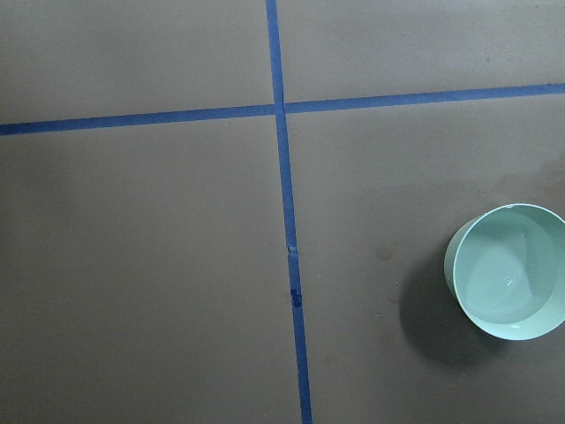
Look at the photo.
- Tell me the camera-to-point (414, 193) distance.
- 394 millimeters
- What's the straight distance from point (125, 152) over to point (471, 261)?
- 342 millimeters
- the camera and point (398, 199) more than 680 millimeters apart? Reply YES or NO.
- NO
